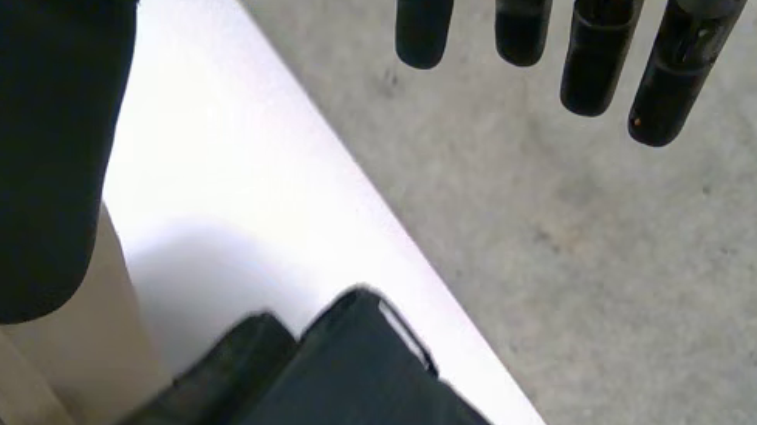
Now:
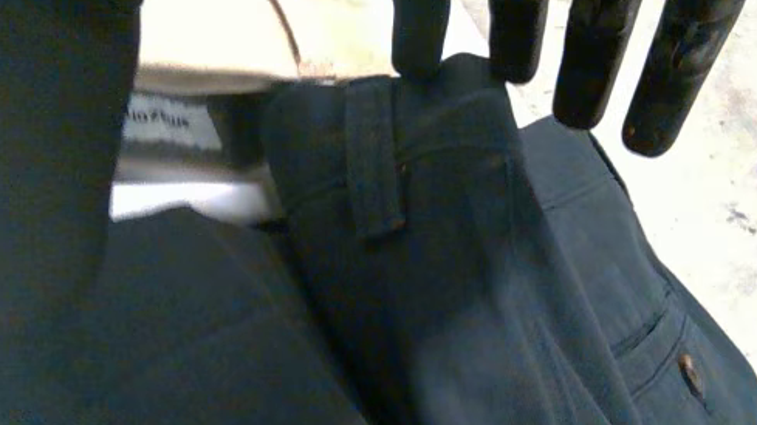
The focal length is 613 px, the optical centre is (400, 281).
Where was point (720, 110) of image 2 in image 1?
[521, 135]
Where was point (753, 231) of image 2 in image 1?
[556, 249]
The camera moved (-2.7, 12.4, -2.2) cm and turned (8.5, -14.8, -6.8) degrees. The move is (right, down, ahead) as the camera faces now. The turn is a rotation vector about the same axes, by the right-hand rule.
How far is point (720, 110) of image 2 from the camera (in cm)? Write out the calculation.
Same point in image 1: (521, 135)
Lens distortion: small
Corrected for the turn = (521, 135) rotated by (-8.5, 14.8, 6.8) degrees = (706, 246)
Shift in y = 246 - 110 = 136 px
Pixels from centre = 246 - 281 = -35 px
Depth = (focal length × move down - pixels from centre × move ahead) / shift = (613 × 12.4 - (-35) × (-2.2)) / 136 = (7601.2 - 77) / 136 = 7524.2 / 136 = 55.3 cm
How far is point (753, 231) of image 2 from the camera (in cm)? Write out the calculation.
Same point in image 1: (556, 249)
Lens distortion: small
Corrected for the turn = (556, 249) rotated by (-8.5, 14.8, 6.8) degrees = (740, 373)
Shift in y = 373 - 231 = 142 px
Pixels from centre = 373 - 281 = 92 px
Depth = (focal length × move down - pixels from centre × move ahead) / shift = (613 × 12.4 - 92 × (-2.2)) / 142 = (7601.2 - (-202.4)) / 142 = 7803.6 / 142 = 55.0 cm
